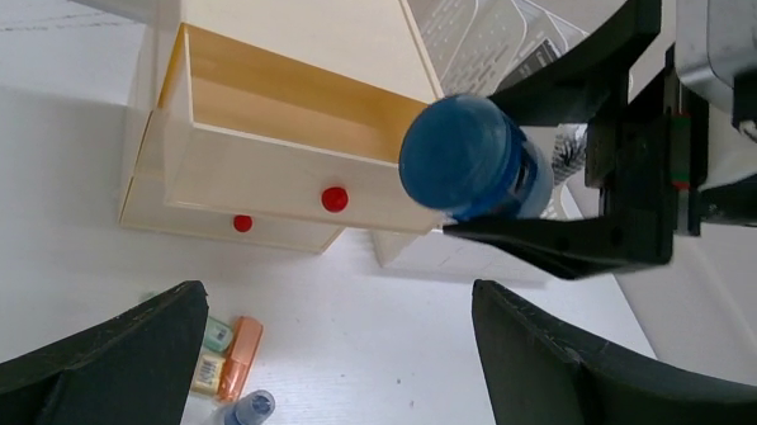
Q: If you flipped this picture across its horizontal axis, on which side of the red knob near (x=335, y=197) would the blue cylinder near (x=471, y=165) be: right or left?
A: right
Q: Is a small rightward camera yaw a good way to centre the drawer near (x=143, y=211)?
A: no
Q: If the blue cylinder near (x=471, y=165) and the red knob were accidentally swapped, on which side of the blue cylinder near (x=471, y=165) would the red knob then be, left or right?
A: right
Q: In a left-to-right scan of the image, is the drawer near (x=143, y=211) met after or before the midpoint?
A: before
